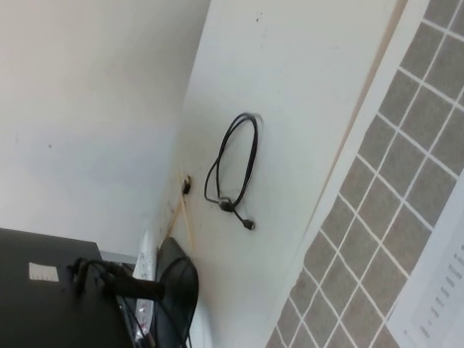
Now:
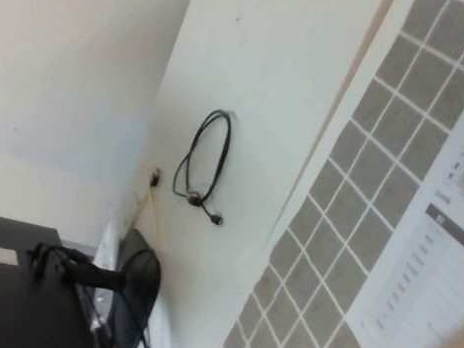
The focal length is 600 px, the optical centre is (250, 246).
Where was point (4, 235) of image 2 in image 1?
[44, 252]
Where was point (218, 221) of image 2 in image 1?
[251, 226]
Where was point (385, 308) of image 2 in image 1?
[426, 311]
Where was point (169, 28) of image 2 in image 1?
[191, 33]
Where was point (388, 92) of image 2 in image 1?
[414, 83]
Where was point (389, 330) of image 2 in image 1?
[432, 334]
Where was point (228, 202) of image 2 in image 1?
[259, 206]
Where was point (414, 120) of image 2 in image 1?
[444, 110]
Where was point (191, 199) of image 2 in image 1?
[223, 205]
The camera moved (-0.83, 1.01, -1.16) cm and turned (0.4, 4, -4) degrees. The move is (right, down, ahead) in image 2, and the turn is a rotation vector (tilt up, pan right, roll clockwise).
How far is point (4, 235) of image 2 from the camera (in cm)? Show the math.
In image 1: (44, 252)
Lens distortion: small
Corrected for the turn = (44, 252) rotated by (-0.4, -4, 4) degrees = (-4, 240)
Parallax in x = -4 − 4 = -8 px, too small to triangulate
Estimated depth ≈ 91.0 cm
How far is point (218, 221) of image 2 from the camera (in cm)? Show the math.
In image 1: (251, 226)
Lens distortion: small
Corrected for the turn = (251, 226) rotated by (-0.4, -4, 4) degrees = (210, 229)
Parallax in x = 210 − 218 = -8 px, too small to triangulate
Estimated depth ≈ 70.8 cm
